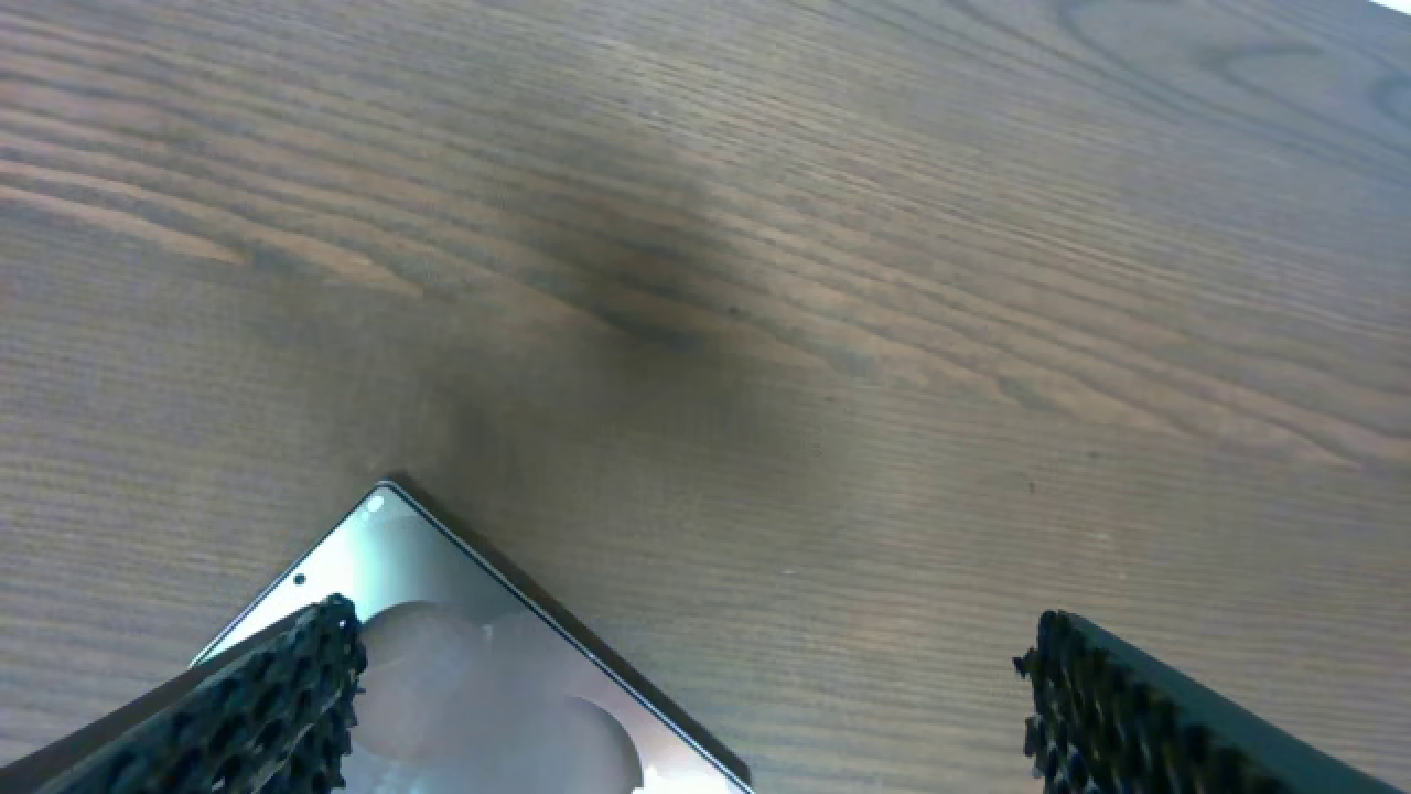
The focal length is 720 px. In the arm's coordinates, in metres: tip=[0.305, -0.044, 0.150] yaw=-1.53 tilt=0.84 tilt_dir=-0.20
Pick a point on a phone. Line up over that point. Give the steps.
Phone: at (501, 706)
Where the gripper would land: (586, 654)
Offset right in the image ≈ -0.025 m
Offset up in the image ≈ -0.016 m
Image right, in the arm's axes = (cos(yaw), sin(yaw)) = (cos(-1.53), sin(-1.53)) = (0.041, -0.999)
Image up, in the arm's axes = (-sin(yaw), cos(yaw)) = (0.999, 0.041)
Move = offset right · image right + offset up · image up = -0.025 · (0.041, -0.999) + (-0.016) · (0.999, 0.041) = (-0.017, 0.024) m
Target = tip + move = (0.305, -0.044) + (-0.017, 0.024) = (0.288, -0.020) m
Distance to move = √((-0.017)² + 0.024²) = 0.029 m
Already lined up (within 0.02 m)? 0.029 ≥ 0.02, so no
